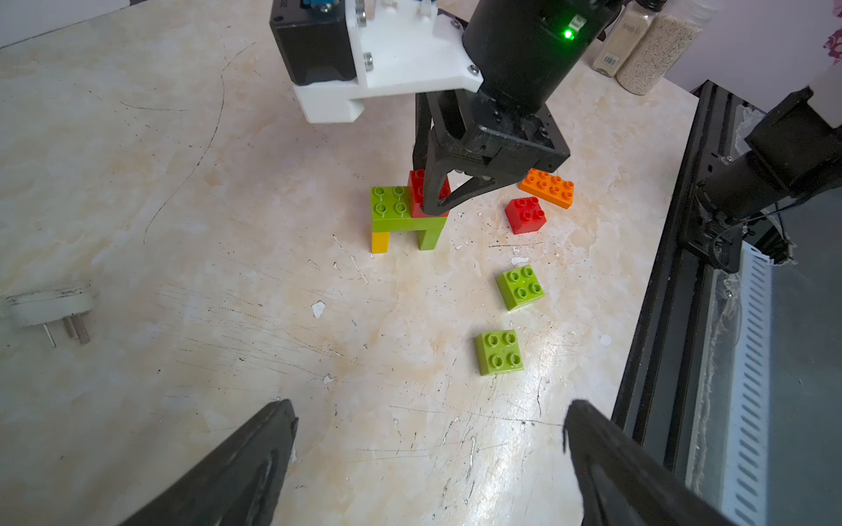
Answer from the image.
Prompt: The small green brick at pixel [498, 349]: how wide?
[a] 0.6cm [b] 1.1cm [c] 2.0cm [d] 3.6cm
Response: d

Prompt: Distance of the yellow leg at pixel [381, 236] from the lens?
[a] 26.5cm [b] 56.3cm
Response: a

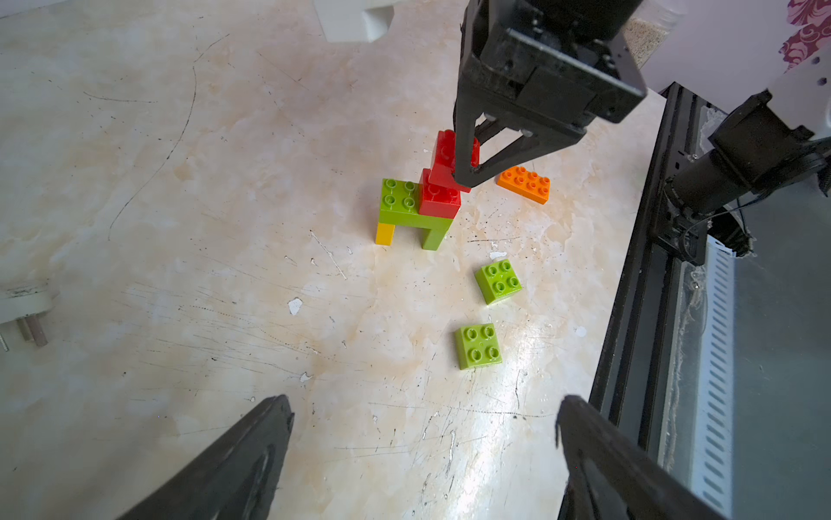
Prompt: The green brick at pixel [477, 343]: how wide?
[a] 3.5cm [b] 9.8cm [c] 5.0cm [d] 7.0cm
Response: a

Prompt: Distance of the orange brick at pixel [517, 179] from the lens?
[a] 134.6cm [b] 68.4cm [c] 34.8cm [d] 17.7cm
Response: c

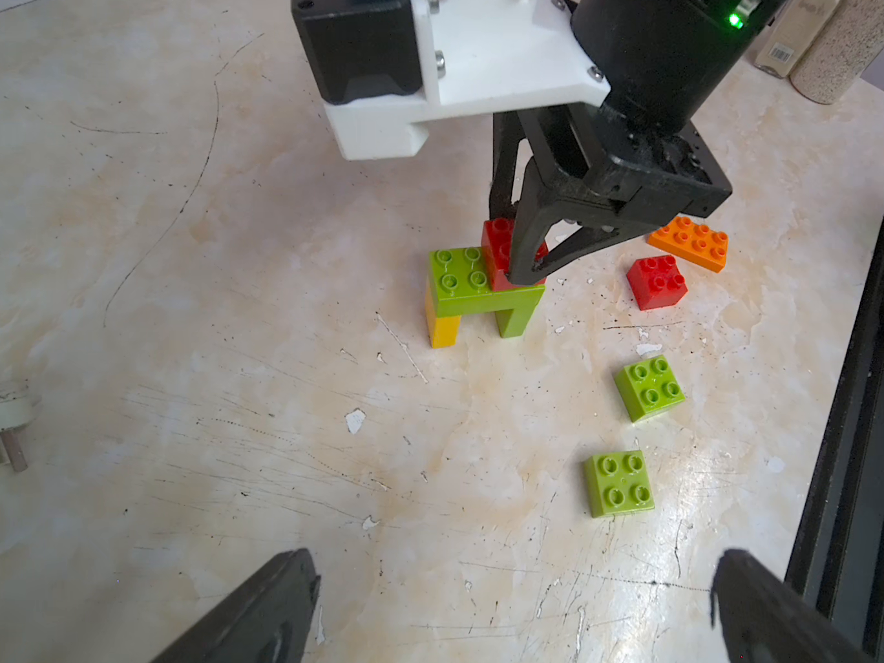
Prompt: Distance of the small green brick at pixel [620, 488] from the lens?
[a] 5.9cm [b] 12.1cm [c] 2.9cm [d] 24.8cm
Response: d

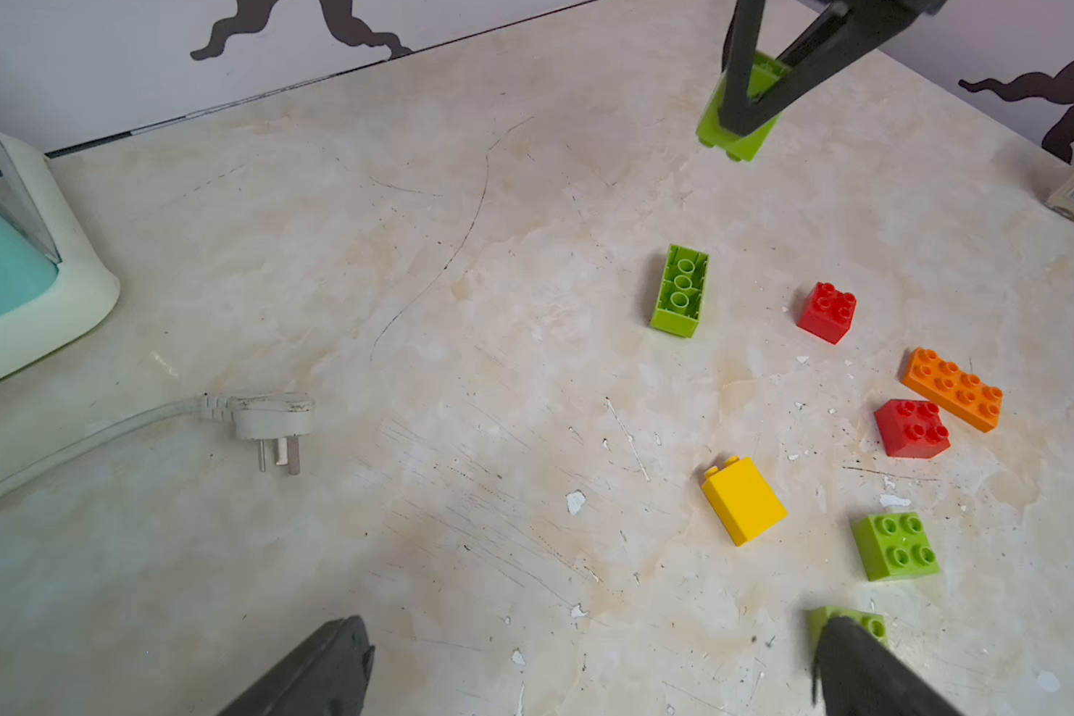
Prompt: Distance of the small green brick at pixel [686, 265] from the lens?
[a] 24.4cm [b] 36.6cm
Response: b

